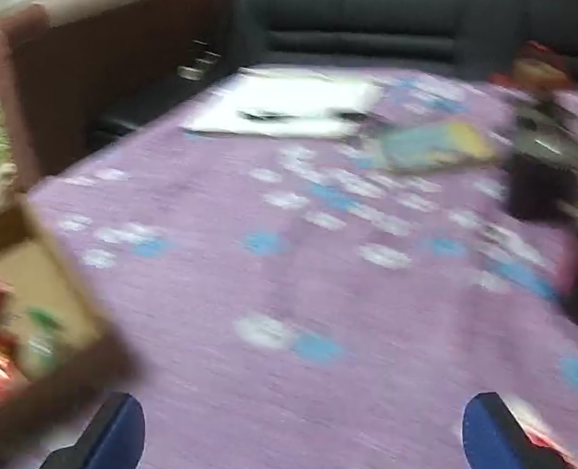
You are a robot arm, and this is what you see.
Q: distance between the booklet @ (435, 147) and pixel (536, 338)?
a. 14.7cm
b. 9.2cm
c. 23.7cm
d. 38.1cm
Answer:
c
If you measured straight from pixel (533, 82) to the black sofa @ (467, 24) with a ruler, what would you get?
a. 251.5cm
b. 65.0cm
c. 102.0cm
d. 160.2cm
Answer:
c
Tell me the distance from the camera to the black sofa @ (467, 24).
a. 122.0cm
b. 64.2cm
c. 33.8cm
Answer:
a
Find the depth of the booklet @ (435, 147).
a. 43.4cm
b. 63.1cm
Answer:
a
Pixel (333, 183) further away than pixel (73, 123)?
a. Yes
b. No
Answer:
b
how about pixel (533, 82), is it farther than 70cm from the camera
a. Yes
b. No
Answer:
b
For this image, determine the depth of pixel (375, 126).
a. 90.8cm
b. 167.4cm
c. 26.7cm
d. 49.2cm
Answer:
d
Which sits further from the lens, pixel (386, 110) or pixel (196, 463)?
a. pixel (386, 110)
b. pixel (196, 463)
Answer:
a
